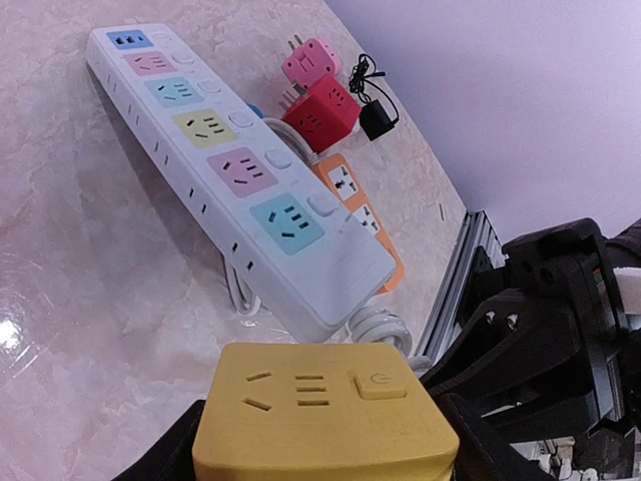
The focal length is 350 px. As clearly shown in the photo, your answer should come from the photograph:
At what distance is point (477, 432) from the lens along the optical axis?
68 millimetres

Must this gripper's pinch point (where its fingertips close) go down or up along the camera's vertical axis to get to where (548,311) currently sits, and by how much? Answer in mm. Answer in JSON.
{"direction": "up", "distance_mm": 25}

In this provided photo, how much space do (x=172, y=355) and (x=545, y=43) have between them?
688 mm

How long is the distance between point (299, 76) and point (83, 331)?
0.356 metres

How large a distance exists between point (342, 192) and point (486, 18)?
1.468 ft

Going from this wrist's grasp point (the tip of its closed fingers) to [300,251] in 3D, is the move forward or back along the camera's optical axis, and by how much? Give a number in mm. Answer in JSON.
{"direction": "forward", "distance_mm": 87}

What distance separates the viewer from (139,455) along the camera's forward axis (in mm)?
194

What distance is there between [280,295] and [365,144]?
0.356 m

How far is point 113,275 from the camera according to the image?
0.730 feet

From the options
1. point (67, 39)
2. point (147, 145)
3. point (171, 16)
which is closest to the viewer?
point (147, 145)

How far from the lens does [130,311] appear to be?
8.83 inches

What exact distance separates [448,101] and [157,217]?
56.9 cm

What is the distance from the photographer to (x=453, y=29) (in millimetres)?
526

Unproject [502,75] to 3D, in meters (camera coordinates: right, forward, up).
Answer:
(0.325, 0.532, 0.297)

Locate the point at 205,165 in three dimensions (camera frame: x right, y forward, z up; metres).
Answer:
(-0.065, 0.189, 0.042)

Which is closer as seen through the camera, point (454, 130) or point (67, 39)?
point (67, 39)

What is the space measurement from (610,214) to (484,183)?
29.6 cm

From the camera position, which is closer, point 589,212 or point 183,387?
point 183,387

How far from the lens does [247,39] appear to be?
1.249 feet

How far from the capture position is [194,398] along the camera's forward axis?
237 mm

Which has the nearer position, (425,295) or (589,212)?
(425,295)

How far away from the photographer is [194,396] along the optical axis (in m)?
0.237

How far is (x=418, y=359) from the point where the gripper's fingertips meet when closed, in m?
0.106

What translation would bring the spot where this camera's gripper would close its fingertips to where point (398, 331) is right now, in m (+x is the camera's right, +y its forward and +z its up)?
(0.038, 0.080, 0.005)

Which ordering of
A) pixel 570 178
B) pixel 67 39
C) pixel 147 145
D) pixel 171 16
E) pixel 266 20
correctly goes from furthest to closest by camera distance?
1. pixel 570 178
2. pixel 266 20
3. pixel 171 16
4. pixel 67 39
5. pixel 147 145

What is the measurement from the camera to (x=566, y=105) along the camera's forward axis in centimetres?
49.9

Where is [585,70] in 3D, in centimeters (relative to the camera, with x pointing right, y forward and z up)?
(45.7, 44.3, 29.6)
